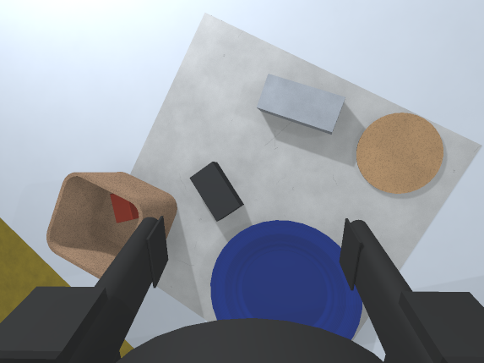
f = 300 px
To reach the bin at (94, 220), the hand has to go left.
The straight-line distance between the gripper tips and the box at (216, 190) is 29.1 cm.
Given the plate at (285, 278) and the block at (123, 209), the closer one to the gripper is the plate.
